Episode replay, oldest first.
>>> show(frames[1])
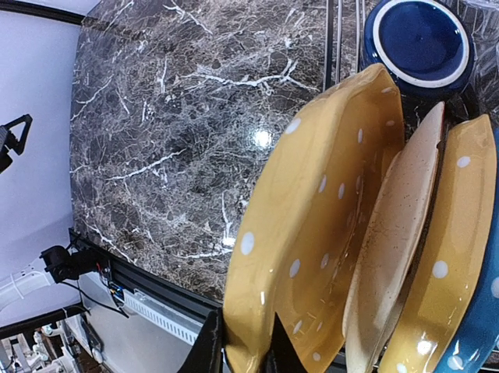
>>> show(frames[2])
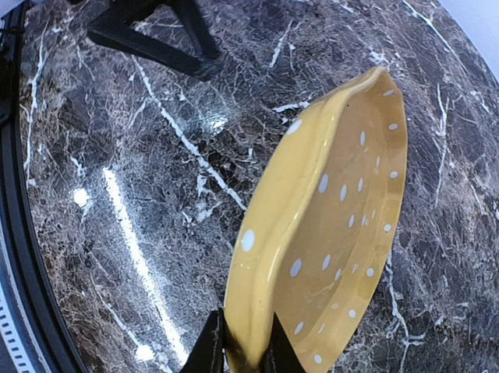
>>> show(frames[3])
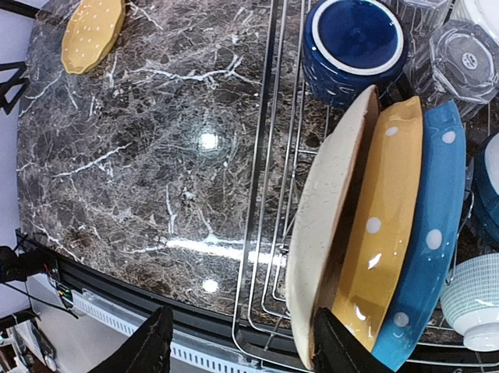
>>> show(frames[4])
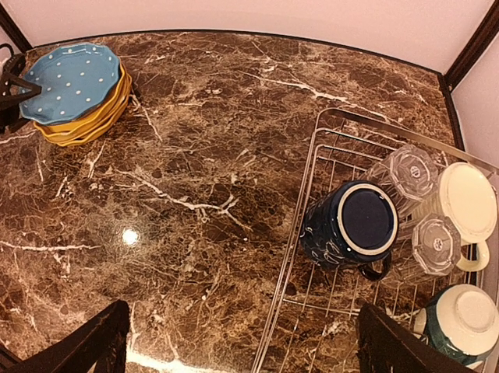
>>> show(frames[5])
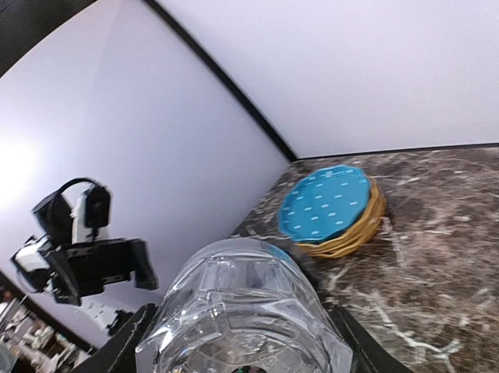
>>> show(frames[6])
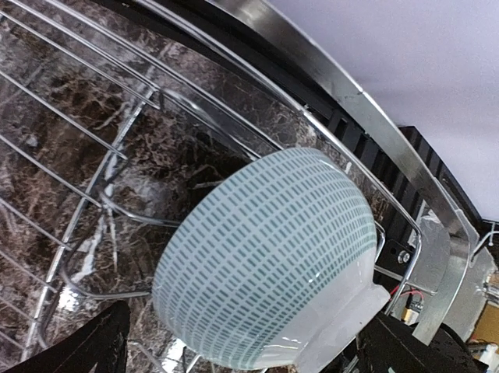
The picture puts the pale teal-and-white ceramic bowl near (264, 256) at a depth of 3 inches.
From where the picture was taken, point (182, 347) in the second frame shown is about 9 inches away.
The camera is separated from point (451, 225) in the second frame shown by 9 inches.
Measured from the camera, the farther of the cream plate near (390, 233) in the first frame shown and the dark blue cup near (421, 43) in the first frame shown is the dark blue cup.
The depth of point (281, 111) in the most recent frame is 7 inches.
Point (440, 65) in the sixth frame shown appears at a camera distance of 6 inches.
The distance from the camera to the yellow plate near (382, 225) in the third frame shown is 4 inches.
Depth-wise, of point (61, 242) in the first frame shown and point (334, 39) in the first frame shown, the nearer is point (334, 39) in the first frame shown.
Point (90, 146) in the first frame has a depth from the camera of 24 inches.
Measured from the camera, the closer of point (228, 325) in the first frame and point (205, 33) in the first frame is point (228, 325) in the first frame.
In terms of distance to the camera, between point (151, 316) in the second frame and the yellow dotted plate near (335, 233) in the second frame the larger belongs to point (151, 316) in the second frame.
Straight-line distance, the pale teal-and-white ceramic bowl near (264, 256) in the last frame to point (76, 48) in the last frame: 7 inches.
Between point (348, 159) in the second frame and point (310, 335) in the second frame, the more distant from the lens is point (310, 335) in the second frame.
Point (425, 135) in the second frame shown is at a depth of 10 inches.
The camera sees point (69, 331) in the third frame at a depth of 22 inches.
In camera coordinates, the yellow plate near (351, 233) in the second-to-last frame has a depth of 16 inches.
